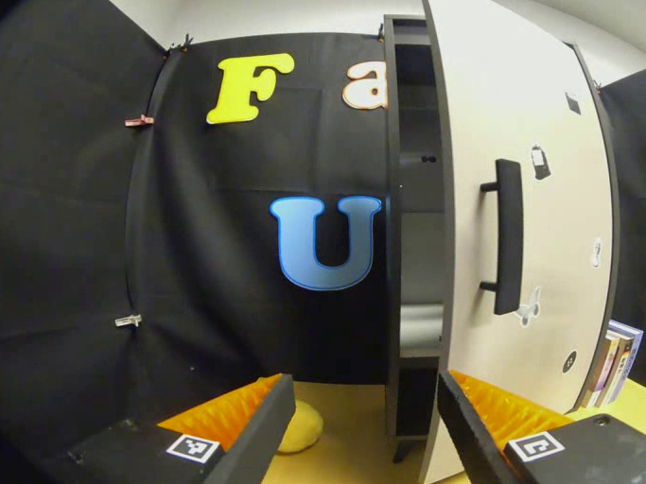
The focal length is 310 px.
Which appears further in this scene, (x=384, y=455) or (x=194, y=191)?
(x=194, y=191)

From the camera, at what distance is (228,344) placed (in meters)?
0.860

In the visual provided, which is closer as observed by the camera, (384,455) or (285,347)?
(384,455)

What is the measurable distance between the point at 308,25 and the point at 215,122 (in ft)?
1.803

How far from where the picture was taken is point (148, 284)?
83.7 cm

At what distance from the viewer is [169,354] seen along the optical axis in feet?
2.810

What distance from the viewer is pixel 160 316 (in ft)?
2.784

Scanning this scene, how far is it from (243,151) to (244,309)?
0.522 meters

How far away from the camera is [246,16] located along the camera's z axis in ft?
2.758

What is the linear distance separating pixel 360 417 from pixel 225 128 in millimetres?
991

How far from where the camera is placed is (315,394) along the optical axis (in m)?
0.768

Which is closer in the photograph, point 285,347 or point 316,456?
point 316,456

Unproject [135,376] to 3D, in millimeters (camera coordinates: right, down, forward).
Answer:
(-610, 479, 735)

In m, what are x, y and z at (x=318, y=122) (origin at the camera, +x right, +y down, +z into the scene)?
(-0.022, -0.398, 0.828)

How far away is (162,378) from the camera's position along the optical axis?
839 millimetres

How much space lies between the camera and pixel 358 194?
0.820m

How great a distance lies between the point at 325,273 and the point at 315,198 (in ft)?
0.771

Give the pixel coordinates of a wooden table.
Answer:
(366, 467)
